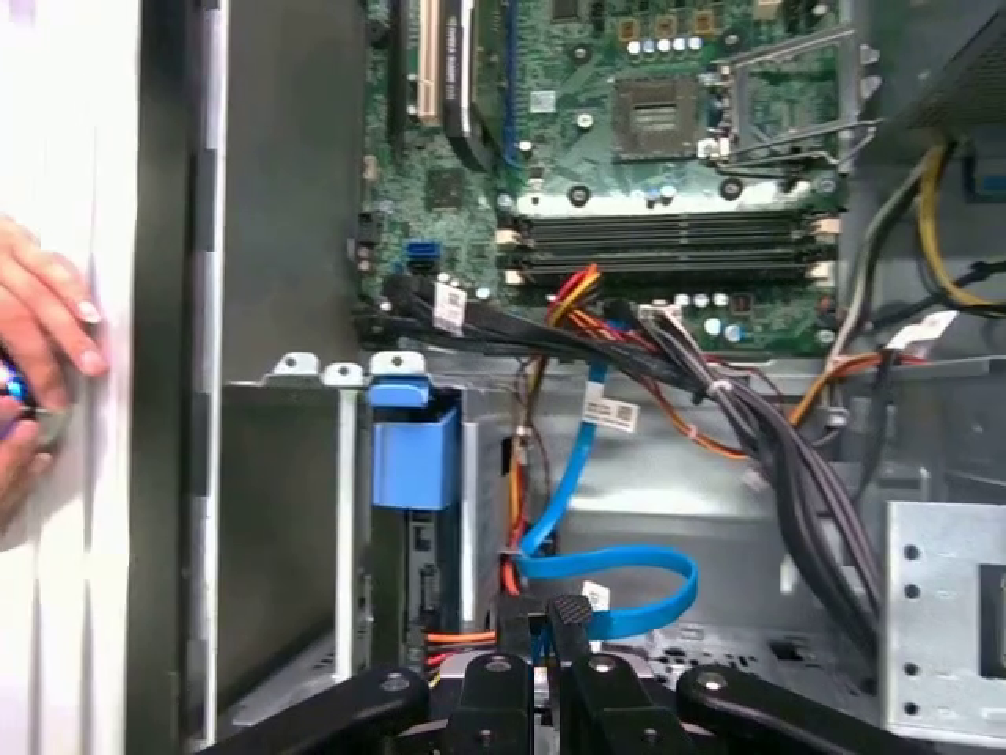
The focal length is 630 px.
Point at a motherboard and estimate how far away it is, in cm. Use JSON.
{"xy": [654, 140], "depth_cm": 31.2}
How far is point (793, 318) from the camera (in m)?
0.299
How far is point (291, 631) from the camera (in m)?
0.266
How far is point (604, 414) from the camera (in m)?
0.278
